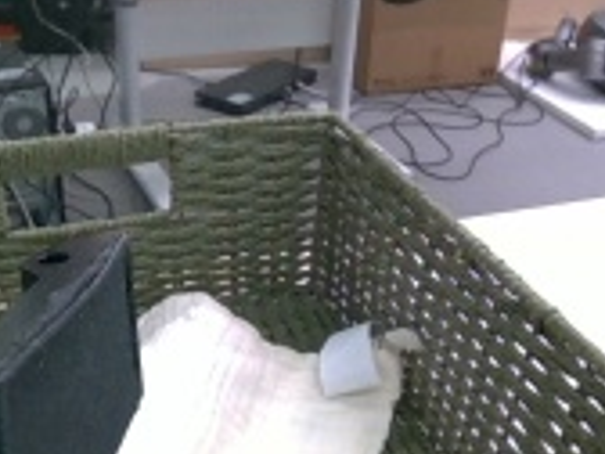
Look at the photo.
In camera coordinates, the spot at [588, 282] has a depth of 20.3 inches.
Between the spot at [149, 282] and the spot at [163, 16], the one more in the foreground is the spot at [149, 282].
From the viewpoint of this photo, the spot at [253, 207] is 16.9 inches away.
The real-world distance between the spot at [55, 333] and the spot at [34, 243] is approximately 12.9 inches.
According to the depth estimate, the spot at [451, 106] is 102.0 inches from the camera.
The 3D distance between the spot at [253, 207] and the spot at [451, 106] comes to 89.0 inches.
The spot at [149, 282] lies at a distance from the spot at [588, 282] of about 11.3 inches.
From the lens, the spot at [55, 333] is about 3.1 inches away.
